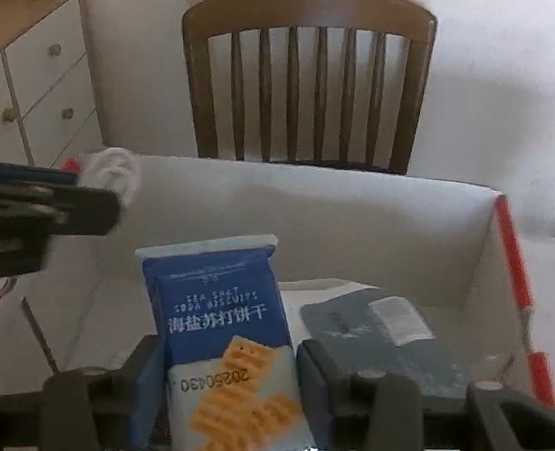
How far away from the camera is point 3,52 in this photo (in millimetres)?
729

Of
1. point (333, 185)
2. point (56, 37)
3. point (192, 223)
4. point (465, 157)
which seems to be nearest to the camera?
point (333, 185)

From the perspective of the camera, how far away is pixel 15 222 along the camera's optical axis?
0.13m

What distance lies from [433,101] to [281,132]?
0.32 meters

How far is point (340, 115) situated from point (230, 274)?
0.92 metres

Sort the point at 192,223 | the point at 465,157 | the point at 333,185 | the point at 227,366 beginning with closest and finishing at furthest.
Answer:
the point at 227,366, the point at 333,185, the point at 192,223, the point at 465,157

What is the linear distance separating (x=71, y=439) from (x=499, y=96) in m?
1.10

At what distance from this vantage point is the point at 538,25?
904 mm

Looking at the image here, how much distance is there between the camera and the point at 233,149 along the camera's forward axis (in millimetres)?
1063

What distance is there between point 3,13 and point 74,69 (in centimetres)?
18.8

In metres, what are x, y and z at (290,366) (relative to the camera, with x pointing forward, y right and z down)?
(0.139, 0.004, 0.037)

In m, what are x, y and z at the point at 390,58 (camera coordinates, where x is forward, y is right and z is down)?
(0.957, 0.214, -0.309)

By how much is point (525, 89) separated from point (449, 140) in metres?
0.20

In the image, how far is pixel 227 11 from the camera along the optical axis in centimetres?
86.2

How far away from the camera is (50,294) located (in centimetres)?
30.7

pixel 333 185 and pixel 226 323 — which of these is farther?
pixel 333 185

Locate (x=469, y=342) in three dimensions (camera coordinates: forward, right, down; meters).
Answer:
(0.340, 0.129, 0.078)

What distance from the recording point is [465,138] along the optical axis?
1.09 metres

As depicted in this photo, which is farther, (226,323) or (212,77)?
(212,77)

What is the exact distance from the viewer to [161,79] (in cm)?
108.1

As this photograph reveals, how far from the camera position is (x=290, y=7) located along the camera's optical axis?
0.88 meters

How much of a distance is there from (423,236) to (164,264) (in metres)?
0.22

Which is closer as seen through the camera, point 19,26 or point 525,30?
point 19,26
